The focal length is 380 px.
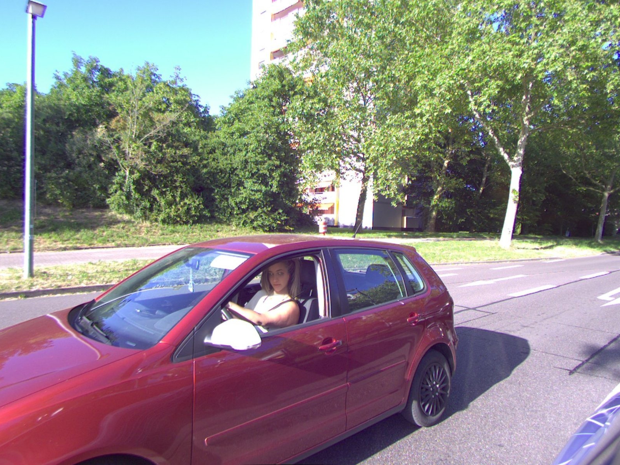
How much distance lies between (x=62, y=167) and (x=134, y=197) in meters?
3.91

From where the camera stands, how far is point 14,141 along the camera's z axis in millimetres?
17961

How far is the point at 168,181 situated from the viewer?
797 inches

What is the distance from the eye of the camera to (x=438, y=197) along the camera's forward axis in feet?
119

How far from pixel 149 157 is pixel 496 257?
60.0 feet

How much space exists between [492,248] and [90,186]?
21.4m

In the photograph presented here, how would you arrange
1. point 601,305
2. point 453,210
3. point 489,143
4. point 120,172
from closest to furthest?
point 601,305, point 120,172, point 489,143, point 453,210

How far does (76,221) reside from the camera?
16781 millimetres

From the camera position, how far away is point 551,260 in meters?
19.7

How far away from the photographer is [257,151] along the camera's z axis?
76.2 feet

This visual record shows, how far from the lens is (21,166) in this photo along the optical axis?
17697 mm

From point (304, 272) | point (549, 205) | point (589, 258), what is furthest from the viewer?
point (549, 205)

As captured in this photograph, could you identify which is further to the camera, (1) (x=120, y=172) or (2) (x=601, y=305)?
(1) (x=120, y=172)

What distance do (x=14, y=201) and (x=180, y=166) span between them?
8017 mm

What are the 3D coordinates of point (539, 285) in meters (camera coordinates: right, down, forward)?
(6.30, 1.39, 10.93)

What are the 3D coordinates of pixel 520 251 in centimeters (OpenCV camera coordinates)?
(1119, 98, 2120)

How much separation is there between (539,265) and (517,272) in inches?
150

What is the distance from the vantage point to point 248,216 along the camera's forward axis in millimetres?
21945

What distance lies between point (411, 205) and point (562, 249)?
18694 mm

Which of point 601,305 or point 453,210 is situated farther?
point 453,210

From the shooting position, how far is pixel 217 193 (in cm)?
2195

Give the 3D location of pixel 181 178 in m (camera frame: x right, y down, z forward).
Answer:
(-6.92, -2.79, 20.19)

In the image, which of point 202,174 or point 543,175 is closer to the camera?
point 202,174
